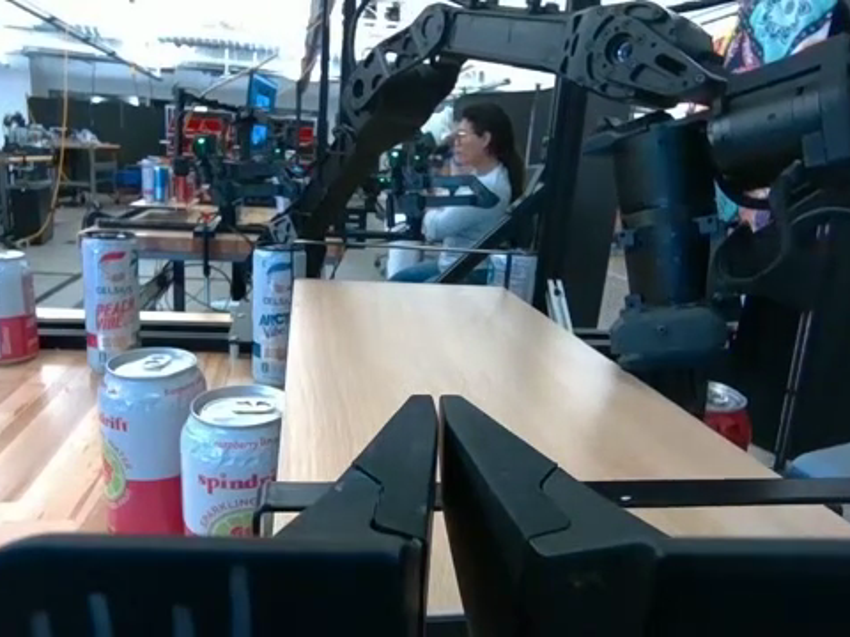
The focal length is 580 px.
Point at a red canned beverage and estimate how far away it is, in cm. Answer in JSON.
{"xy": [728, 418], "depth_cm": 36.4}
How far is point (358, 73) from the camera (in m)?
0.531
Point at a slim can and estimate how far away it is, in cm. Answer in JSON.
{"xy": [107, 245], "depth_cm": 61.2}
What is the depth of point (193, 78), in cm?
428.9
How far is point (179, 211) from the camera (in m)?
2.056
